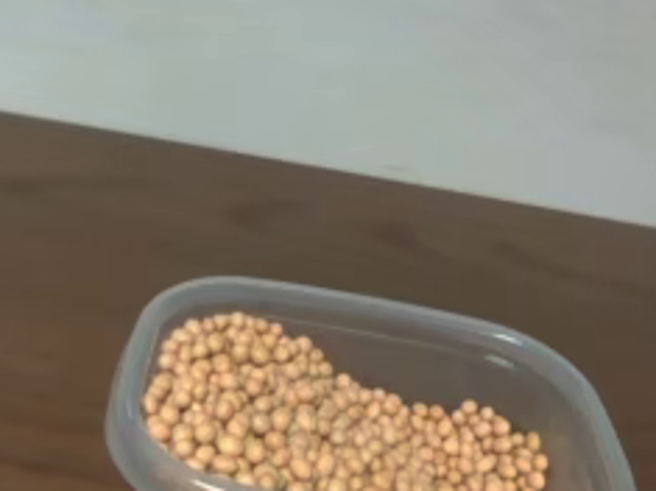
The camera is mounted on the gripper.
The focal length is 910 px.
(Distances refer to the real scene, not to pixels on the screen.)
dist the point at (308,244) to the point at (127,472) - 29 centimeters
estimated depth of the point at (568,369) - 32 centimeters
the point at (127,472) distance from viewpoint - 25 centimeters
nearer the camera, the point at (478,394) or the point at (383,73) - the point at (478,394)
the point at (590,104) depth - 62 centimeters
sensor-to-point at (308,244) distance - 52 centimeters
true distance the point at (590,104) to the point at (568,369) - 34 centimeters
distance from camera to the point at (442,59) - 60 centimeters
